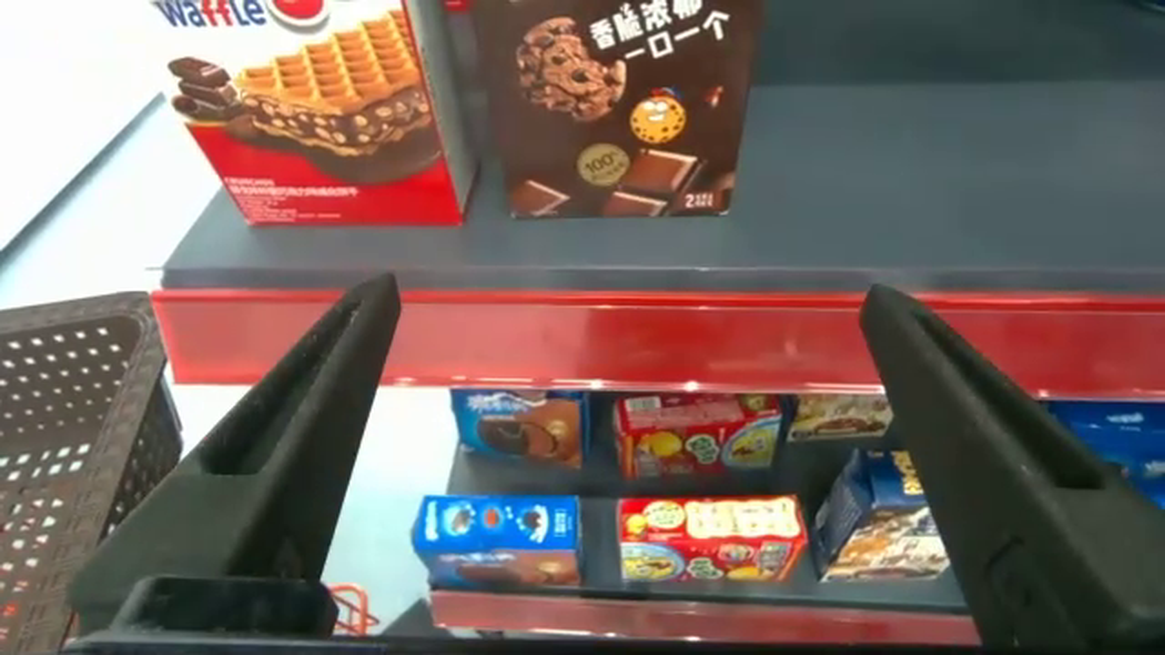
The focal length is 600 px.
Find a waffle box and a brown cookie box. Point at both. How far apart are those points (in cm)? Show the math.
Waffle box: pixel (312, 110), depth ≈ 19.1 cm
Brown cookie box: pixel (617, 110), depth ≈ 19.6 cm
Offset across the image ≈ 9.9 cm
Depth offset = 19.6 − 19.1 = 0.5 cm
Total distance = √(offset across the image² + depth offset²) = √(9.9² + 0.5²) = 9.9 cm
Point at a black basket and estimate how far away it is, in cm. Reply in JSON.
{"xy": [75, 437], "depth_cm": 32.6}
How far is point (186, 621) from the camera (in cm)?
6.1
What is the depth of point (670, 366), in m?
0.21
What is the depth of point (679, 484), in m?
0.54
